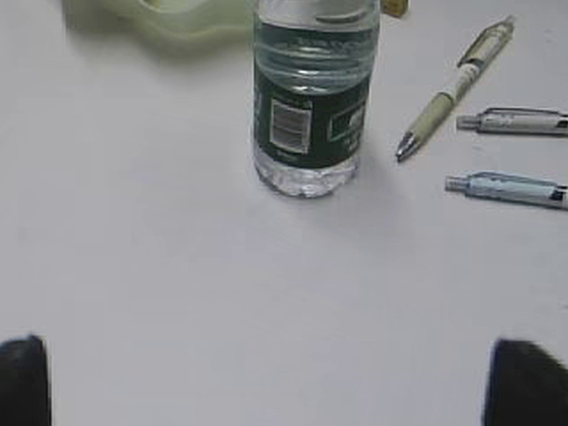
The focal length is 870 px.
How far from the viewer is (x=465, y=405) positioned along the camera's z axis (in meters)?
0.392

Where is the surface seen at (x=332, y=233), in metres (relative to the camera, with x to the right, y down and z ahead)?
(0.025, 0.010, 0.449)

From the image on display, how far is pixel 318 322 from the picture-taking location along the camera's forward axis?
1.365 ft

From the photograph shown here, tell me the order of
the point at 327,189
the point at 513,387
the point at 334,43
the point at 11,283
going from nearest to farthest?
the point at 513,387 → the point at 334,43 → the point at 11,283 → the point at 327,189

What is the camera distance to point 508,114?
500 mm

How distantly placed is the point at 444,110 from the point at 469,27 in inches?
3.46

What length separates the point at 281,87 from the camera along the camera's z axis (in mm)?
404

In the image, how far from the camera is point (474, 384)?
39.9cm

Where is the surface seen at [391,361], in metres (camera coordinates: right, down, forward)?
(0.049, 0.067, 0.404)

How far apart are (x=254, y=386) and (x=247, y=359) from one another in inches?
0.53

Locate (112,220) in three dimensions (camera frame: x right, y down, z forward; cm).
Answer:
(-8.9, 0.4, 44.9)

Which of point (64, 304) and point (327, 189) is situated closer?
point (64, 304)

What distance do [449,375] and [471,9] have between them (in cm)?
27.0

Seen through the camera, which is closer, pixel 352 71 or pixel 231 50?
pixel 352 71

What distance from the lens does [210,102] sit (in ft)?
1.666

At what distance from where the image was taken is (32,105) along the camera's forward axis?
50.1cm

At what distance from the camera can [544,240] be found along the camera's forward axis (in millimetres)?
452

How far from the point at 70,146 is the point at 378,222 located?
0.176m

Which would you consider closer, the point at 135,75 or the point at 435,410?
the point at 435,410

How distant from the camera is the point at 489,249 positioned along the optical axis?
447 mm

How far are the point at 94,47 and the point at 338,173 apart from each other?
186 millimetres

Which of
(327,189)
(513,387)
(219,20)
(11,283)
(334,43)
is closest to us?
(513,387)

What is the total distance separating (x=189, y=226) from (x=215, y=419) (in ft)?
0.352
